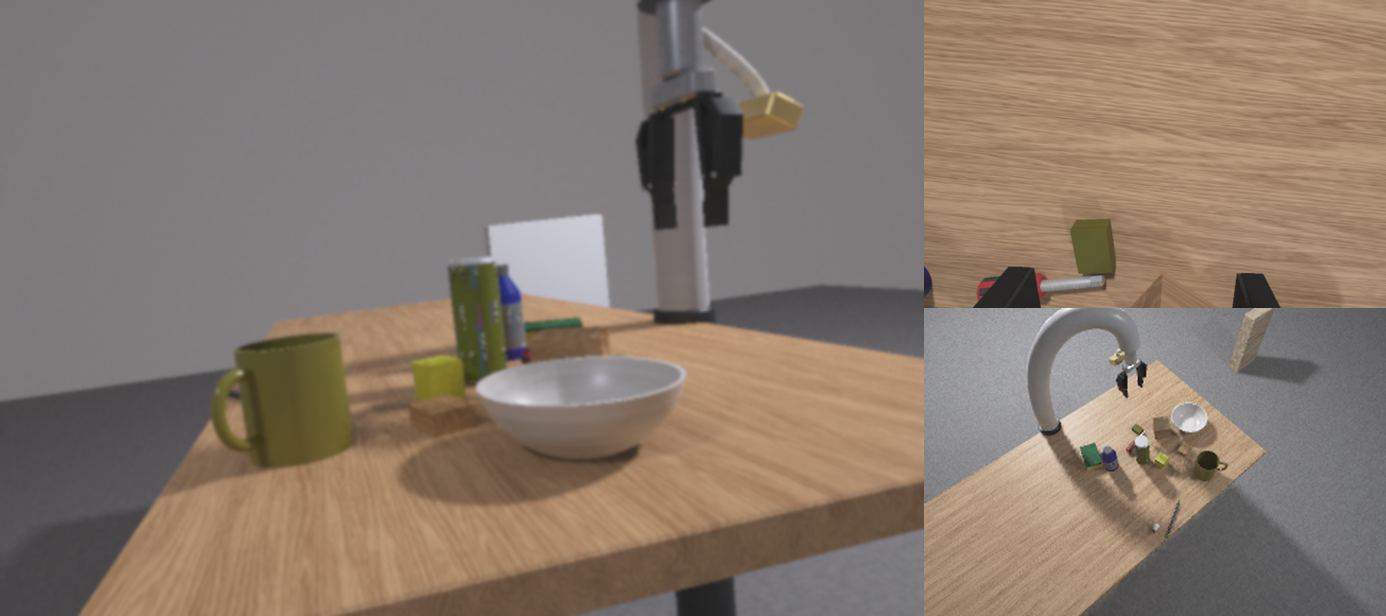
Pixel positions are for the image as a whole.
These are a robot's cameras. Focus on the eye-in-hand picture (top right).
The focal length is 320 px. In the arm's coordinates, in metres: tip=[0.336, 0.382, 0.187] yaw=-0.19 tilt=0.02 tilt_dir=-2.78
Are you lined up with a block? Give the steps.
Block: at (1093, 246)
Spot straight below the gripper: (1158, 163)
Gap right in the image: about -0.049 m
Gap up in the image: about -0.063 m
Image right, in the arm's axes = (cos(yaw), sin(yaw)) = (cos(-0.19), sin(-0.19)) = (0.982, -0.189)
Image up, in the arm's axes = (-sin(yaw), cos(yaw)) = (0.189, 0.982)
Move = gap right * image right + gap up * image up = -0.049 * (0.982, -0.189) + (-0.063) * (0.189, 0.982) = (-0.060, -0.053) m
Target = tip + move = (0.336, 0.382) + (-0.060, -0.053) = (0.276, 0.329) m
Length of the move = sqrt((-0.060)^2 + (-0.053)^2) = 0.080 m
Lined up (within 0.02 m)? 0.080 >= 0.02, so no
